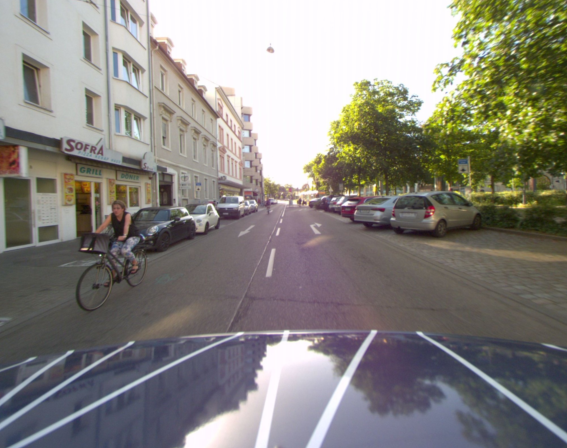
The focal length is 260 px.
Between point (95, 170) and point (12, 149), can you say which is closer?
point (12, 149)

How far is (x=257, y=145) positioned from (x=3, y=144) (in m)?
71.1

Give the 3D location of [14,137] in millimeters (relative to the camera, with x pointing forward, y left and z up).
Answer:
(7045, 7417, 2397)

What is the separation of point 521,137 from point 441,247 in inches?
141

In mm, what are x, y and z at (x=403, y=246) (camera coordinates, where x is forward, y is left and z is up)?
(8612, -3982, -706)

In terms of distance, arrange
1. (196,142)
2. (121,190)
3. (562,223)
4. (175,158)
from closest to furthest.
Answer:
(562,223) → (121,190) → (175,158) → (196,142)

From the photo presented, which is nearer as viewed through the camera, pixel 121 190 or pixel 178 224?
pixel 178 224

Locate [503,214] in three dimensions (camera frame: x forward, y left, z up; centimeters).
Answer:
(959, -827, 38)

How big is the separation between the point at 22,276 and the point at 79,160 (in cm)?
450

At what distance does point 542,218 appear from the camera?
26.6ft

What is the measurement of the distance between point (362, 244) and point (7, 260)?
10964mm

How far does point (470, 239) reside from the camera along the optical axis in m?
9.10

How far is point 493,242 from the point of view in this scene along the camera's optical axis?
8.37 meters

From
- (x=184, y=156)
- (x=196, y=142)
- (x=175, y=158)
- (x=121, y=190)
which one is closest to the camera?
(x=121, y=190)

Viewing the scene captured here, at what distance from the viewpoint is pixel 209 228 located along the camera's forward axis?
13.0m

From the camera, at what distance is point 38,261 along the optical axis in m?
7.71

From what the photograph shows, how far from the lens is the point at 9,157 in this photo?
7218 mm

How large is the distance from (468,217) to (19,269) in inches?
555

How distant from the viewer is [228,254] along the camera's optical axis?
8.43m

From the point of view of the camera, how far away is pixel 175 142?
19.3m

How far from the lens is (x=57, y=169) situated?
959cm

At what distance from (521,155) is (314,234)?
7.87m

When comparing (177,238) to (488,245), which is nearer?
(488,245)
